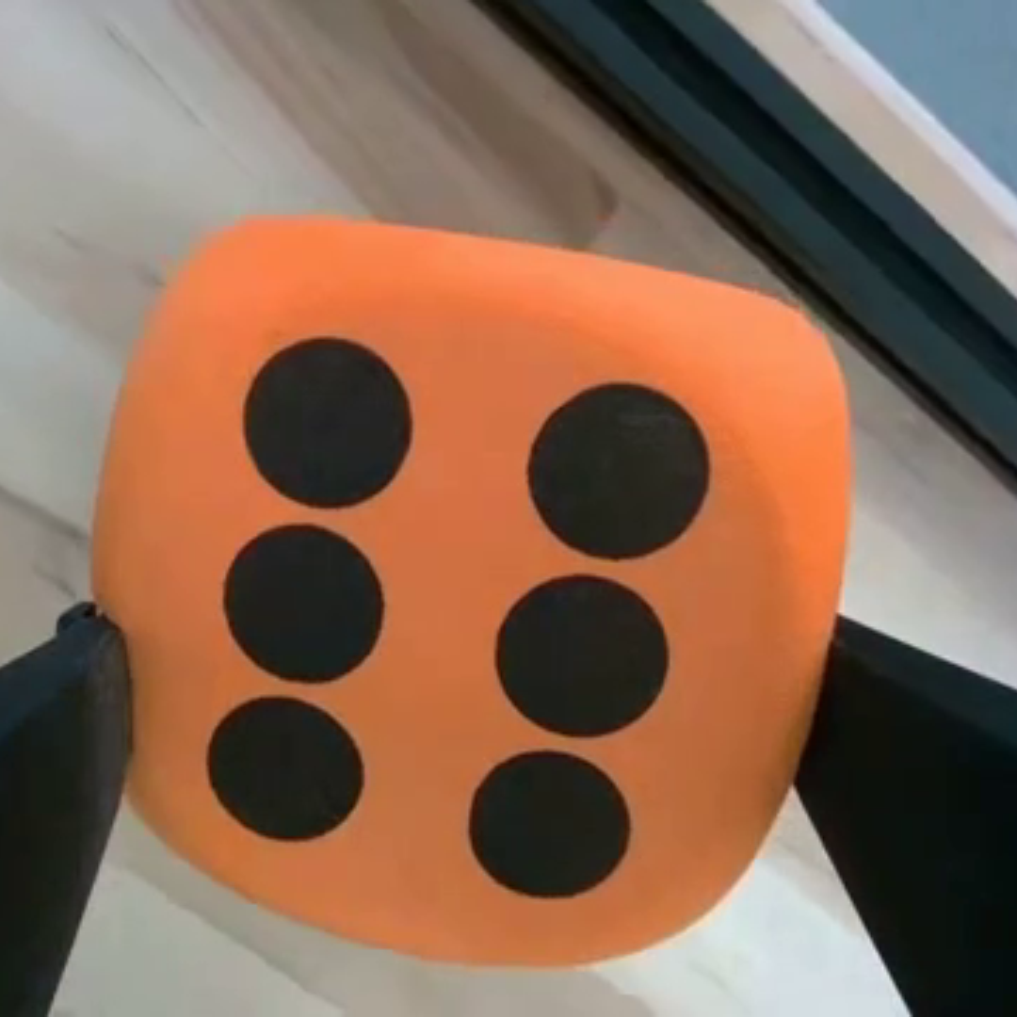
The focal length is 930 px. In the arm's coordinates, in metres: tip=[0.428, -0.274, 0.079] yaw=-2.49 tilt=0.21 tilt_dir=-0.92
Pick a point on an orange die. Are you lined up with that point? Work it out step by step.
Orange die: pixel (478, 492)
Spot straight below the gripper: (472, 666)
Gap right in the picture ≈ -0.001 m
Gap up in the picture ≈ 0.022 m
Picture right, in the arm's axes = (cos(yaw), sin(yaw)) = (cos(-2.49), sin(-2.49)) = (-0.795, -0.606)
Picture up, in the arm's axes = (-sin(yaw), cos(yaw)) = (0.606, -0.795)
Move = gap right · picture right + gap up · picture up = -0.001 · (-0.795, -0.606) + 0.022 · (0.606, -0.795) = (0.014, -0.017) m
Target = tip + move = (0.428, -0.274) + (0.014, -0.017) = (0.442, -0.291) m
Distance to move = √(0.014² + (-0.017)²) = 0.022 m
Lined up (within 0.02 m)? 0.022 ≥ 0.02, so no
